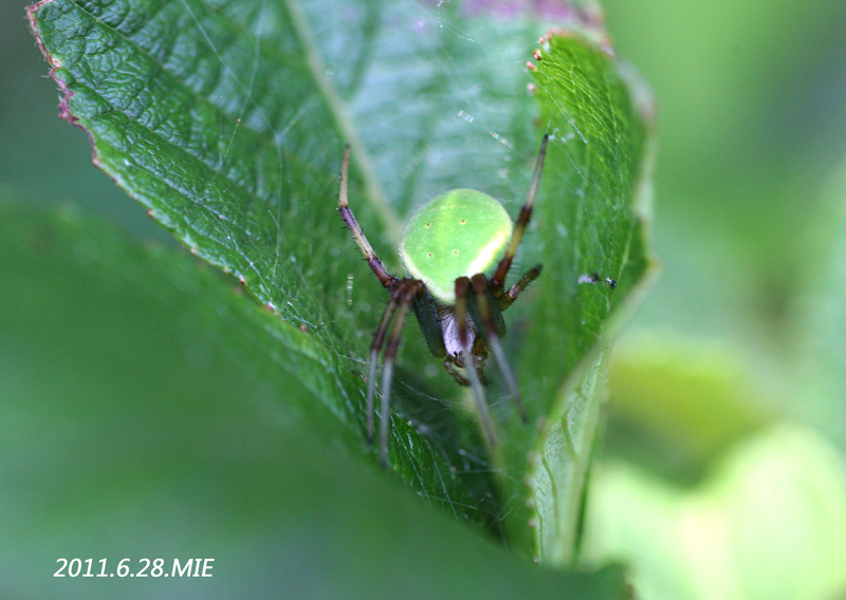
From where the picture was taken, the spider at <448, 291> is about 6.4 cm away.
